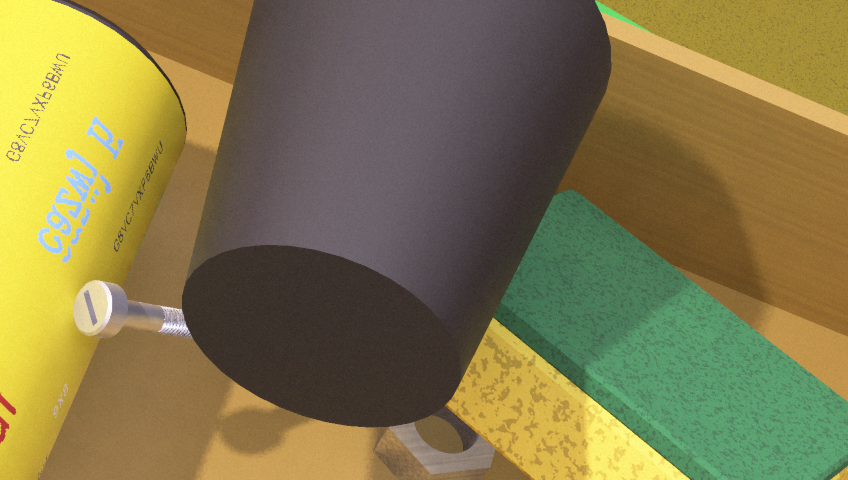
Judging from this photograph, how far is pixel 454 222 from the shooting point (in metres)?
0.363

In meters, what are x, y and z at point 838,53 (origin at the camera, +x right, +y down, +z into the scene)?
(0.356, -0.160, 1.665)

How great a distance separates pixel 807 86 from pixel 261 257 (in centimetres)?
133.2

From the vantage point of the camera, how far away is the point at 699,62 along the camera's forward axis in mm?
456

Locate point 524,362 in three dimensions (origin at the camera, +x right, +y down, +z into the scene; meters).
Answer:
(0.022, 0.027, 0.424)

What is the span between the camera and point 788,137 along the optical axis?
464mm

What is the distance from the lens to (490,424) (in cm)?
43.3

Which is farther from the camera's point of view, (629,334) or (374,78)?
(629,334)

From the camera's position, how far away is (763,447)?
419 mm

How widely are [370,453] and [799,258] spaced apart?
125mm

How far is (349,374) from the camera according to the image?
378 mm

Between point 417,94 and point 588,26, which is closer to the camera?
point 417,94

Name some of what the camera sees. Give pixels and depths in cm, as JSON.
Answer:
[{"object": "bolt", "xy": [114, 313], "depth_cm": 39.0}]

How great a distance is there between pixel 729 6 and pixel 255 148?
1.331 m

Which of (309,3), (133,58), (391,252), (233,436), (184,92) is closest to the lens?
(391,252)

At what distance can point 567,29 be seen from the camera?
39.6 cm

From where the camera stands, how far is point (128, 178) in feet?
1.362

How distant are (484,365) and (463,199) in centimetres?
7.4
